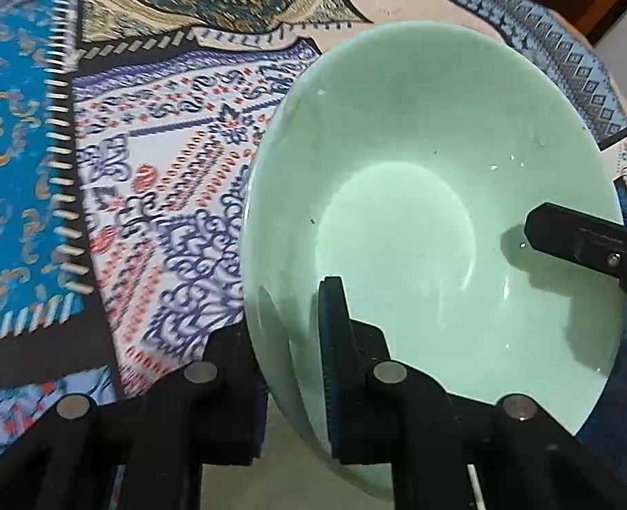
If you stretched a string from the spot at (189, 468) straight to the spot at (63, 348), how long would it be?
155 mm
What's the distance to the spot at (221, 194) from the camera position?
213 mm
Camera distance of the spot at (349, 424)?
74 mm
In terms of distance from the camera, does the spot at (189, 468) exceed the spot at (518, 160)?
nope
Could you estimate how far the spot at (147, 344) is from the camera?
181 mm
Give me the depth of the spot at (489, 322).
155 mm
